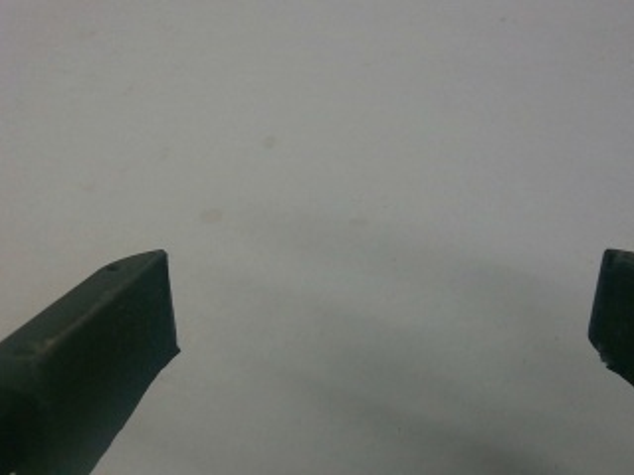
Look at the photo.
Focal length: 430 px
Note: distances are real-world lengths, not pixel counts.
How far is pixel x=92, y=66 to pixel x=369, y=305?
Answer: about 8.4 inches
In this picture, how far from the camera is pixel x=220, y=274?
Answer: about 6.2 inches
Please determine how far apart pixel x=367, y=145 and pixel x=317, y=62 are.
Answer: about 2.6 inches
